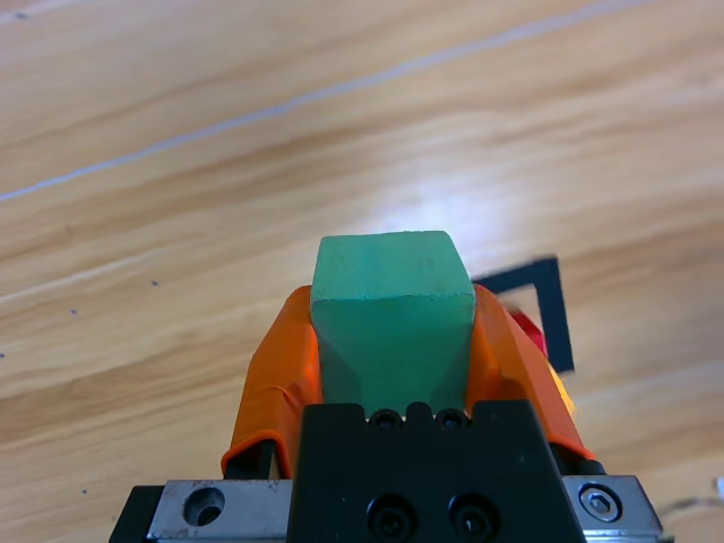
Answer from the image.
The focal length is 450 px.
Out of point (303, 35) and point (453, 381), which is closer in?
Point (453, 381).
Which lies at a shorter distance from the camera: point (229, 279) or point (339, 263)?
Point (339, 263).
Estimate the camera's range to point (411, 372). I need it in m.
0.122 meters.
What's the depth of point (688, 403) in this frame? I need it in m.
0.370 meters.
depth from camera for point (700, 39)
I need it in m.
0.288 meters.
